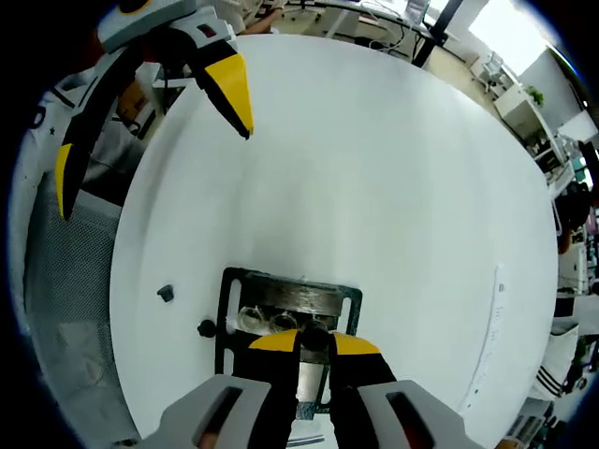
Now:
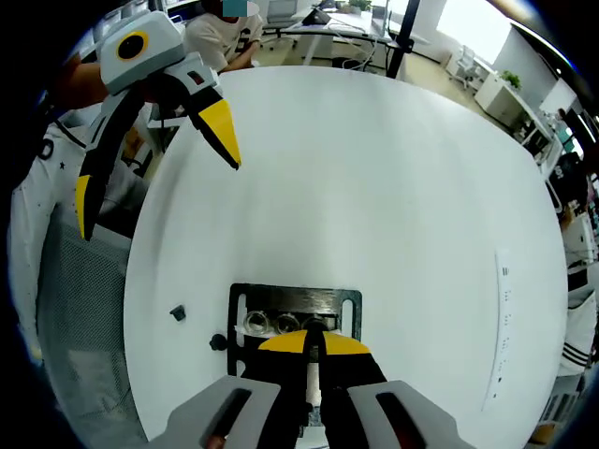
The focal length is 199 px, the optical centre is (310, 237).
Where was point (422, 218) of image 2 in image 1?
[432, 220]
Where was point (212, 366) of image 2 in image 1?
[199, 353]
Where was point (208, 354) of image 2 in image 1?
[195, 341]
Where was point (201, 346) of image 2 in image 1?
[188, 331]
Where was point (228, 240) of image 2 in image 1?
[225, 219]
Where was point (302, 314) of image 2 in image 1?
[301, 314]
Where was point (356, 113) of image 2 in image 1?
[378, 97]
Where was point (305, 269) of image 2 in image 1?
[306, 260]
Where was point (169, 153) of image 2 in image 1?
[170, 116]
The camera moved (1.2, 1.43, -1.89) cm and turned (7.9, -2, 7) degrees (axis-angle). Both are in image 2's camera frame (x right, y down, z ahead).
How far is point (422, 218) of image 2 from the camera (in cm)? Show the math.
Same point in image 1: (432, 220)
Lens distortion: too large to triangulate
Estimated depth ≈ 23.0 cm
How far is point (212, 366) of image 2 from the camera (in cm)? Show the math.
Same point in image 1: (199, 353)
Lens distortion: too large to triangulate
Estimated depth ≈ 16.6 cm
